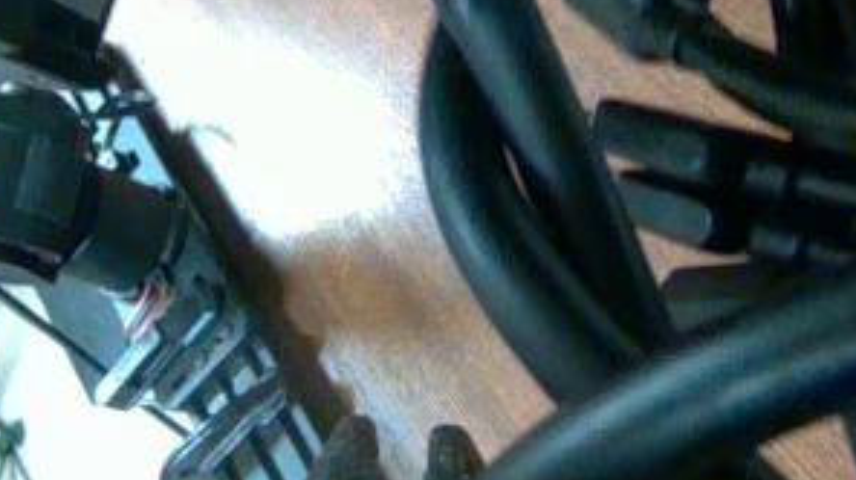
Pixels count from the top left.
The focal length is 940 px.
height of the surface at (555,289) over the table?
12.7 inches.
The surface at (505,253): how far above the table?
12.7 inches.
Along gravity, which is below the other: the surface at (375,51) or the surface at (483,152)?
The surface at (375,51).
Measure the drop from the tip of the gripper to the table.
11.8 inches.
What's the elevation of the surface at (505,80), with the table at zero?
12.9 inches.
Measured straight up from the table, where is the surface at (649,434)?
13.0 inches.
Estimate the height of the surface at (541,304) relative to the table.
12.7 inches.
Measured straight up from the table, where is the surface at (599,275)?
12.5 inches.
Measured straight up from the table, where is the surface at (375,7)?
0.0 inches.
